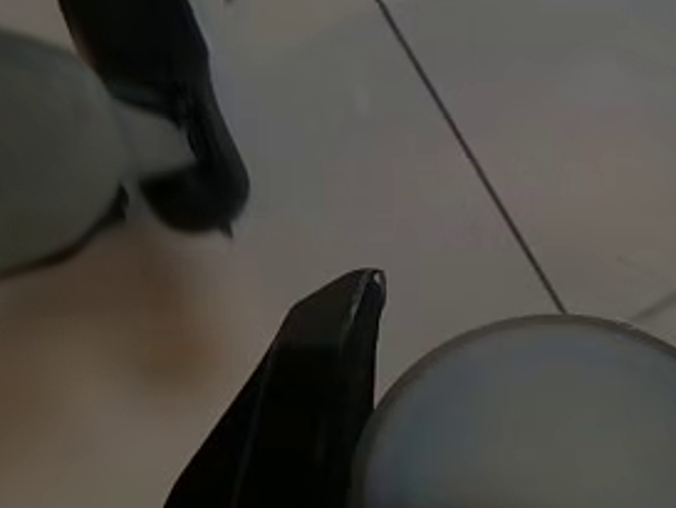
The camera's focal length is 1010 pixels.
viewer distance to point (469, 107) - 0.59 meters
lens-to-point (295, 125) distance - 0.60 meters
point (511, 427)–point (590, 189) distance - 0.54 meters
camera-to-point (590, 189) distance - 0.60 meters
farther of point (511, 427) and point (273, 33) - Point (273, 33)
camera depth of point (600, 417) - 0.08 meters
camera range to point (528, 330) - 0.09 meters
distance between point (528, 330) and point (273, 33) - 0.52 meters
